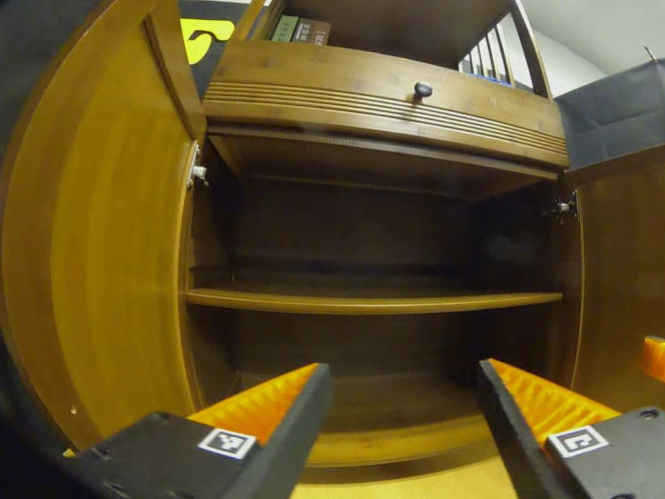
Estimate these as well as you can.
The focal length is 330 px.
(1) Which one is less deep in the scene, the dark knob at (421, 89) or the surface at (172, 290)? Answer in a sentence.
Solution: Between the dark knob at (421, 89) and the surface at (172, 290), the one that comes first in depth is the surface at (172, 290).
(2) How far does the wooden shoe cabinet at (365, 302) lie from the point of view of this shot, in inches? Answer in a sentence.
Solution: Along the camera's viewing axis, the wooden shoe cabinet at (365, 302) is 15.0 inches out.
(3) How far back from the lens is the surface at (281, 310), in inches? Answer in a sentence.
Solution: The camera is separated from the surface at (281, 310) by 14.0 inches.
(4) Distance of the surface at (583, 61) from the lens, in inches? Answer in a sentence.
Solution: The surface at (583, 61) appears at a camera distance of 58.9 inches.
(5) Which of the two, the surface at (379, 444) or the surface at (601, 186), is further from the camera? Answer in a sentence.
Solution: When the surface at (379, 444) and the surface at (601, 186) are compared by camera distance, the farther is the surface at (379, 444).
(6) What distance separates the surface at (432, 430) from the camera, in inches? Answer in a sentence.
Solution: The estimated depth of the surface at (432, 430) from the camera is 18.8 inches.
